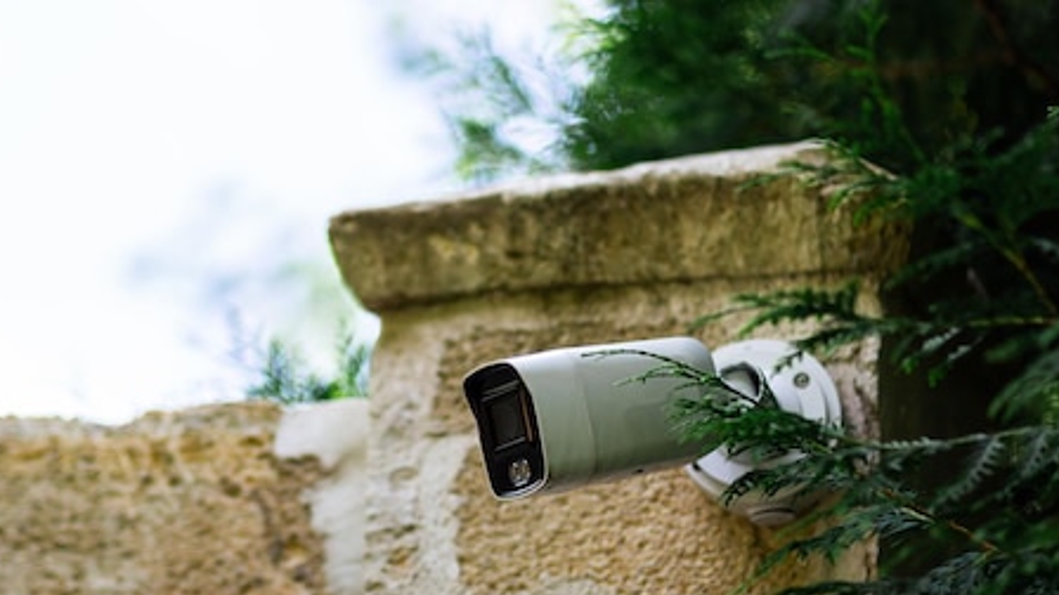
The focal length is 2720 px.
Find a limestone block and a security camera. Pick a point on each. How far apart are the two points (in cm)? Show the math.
Limestone block: pixel (15, 546), depth ≈ 175.6 cm
Security camera: pixel (632, 414), depth ≈ 141.9 cm
Gap in the image plane ≈ 37.6 cm
Depth gap = 175.6 - 141.9 = 33.7 cm
Distance = √(gap in the image plane² + depth gap²) = √(37.6² + 33.7²) = 50.5 cm
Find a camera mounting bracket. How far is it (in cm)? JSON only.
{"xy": [783, 390], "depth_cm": 154.0}
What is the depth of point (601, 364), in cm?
142.3
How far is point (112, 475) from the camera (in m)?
1.751
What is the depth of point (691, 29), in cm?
196.0
